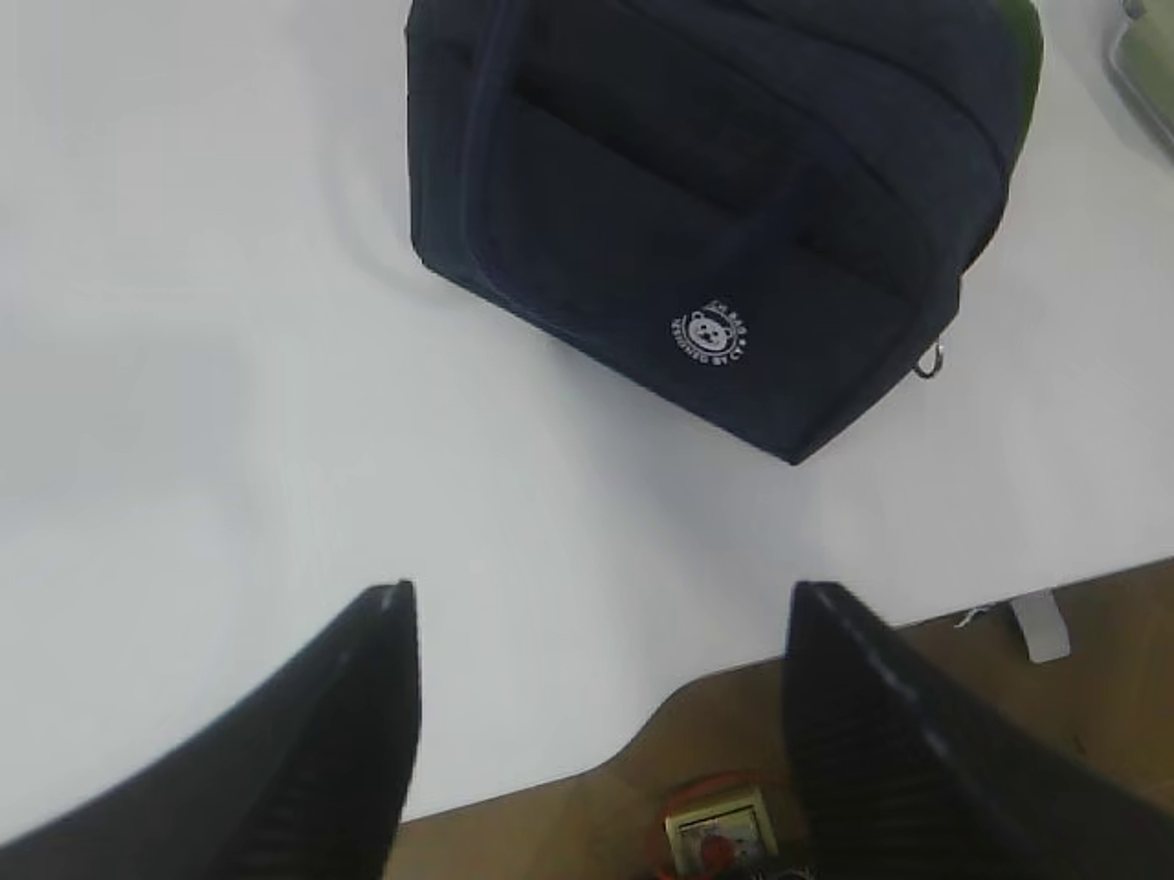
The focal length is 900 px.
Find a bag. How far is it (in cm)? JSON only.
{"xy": [736, 182], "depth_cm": 32.8}
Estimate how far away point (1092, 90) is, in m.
0.52
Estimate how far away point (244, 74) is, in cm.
49.8
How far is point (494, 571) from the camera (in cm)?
40.5
